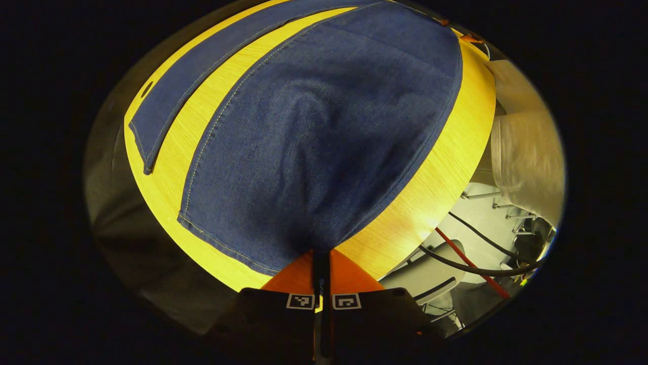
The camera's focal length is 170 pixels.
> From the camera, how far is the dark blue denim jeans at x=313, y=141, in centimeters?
The distance between the lens and the dark blue denim jeans at x=313, y=141 is 11.1 cm.
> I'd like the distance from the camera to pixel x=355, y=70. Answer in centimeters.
From the viewpoint of this photo, pixel x=355, y=70 is 9.6 cm away.
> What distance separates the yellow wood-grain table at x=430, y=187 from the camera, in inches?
The distance from the camera to the yellow wood-grain table at x=430, y=187 is 4.4 in.
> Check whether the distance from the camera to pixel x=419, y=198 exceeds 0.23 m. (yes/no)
no
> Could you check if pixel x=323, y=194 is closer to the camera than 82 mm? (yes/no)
no
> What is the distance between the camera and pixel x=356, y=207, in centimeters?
From where the picture was taken, pixel x=356, y=207 is about 11.5 cm away.
